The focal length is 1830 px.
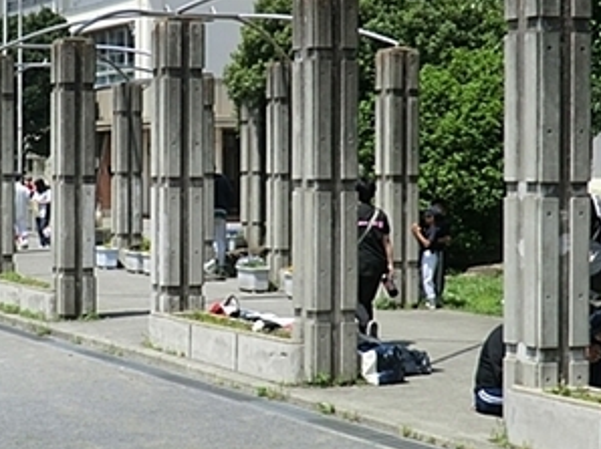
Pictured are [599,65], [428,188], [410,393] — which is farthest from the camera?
[428,188]

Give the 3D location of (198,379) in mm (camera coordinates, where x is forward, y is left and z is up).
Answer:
(17140, 953, -1454)

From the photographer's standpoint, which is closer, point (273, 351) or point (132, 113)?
point (273, 351)

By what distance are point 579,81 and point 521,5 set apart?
71cm

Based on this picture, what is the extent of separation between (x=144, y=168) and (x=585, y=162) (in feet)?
104

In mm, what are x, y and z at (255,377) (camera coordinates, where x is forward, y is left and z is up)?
(16782, 416, -1402)

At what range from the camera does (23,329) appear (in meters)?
22.1

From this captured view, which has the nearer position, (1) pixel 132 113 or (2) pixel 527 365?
(2) pixel 527 365

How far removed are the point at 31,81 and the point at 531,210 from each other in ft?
173

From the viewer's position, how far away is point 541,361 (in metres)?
13.2

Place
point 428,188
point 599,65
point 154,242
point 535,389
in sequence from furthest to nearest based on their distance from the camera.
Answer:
point 428,188 → point 599,65 → point 154,242 → point 535,389

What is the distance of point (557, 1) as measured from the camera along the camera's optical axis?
13.3 metres

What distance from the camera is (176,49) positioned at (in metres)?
20.3

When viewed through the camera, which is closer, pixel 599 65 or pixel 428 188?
pixel 599 65

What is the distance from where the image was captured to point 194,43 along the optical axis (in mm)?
20468

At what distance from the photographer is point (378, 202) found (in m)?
26.0

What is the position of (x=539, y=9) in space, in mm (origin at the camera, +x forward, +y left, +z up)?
(13293, -1717, 1554)

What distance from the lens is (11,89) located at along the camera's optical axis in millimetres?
27018

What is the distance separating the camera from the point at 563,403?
12139 millimetres

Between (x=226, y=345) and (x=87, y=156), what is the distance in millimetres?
6193

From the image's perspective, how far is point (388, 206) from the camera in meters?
25.8

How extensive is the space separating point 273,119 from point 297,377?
14.6 meters

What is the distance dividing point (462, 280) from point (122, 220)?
352 inches
